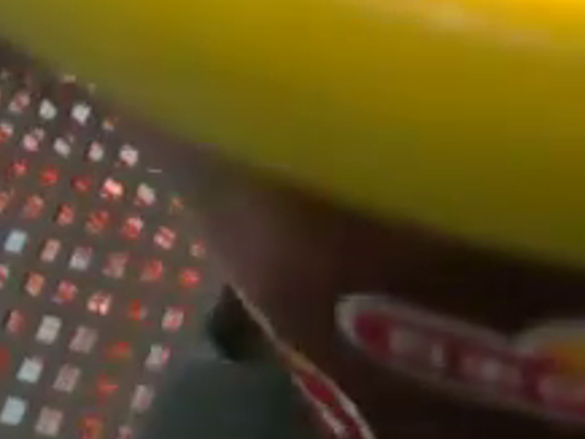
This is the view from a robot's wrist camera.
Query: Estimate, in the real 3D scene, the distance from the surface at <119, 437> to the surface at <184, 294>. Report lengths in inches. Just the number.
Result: 1.5
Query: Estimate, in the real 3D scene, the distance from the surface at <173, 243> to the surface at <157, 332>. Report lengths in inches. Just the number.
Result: 1.0
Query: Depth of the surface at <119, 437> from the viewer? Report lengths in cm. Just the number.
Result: 23.2
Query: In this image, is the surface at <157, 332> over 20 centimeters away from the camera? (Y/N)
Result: Y
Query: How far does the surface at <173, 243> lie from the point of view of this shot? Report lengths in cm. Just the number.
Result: 25.3
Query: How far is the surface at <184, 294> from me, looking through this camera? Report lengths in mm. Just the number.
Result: 245
